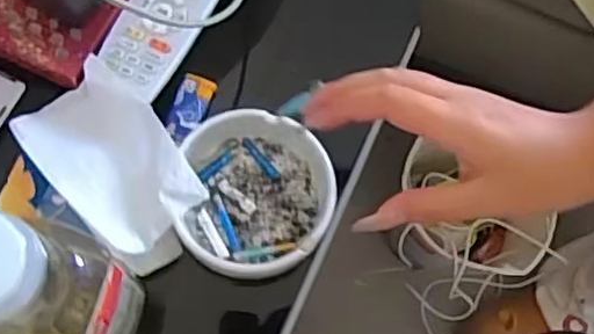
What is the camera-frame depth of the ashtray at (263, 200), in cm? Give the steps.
Edge pixels: (256, 108), (256, 280)
Actual size parallel to the image plane ~ 10.7 cm
Apparent size = 280 - 108 = 172 px
Focal length ~ 690 px
Distance = focal length * actual size / apparent size = 690 * 10.7 / 172 = 42.9 cm
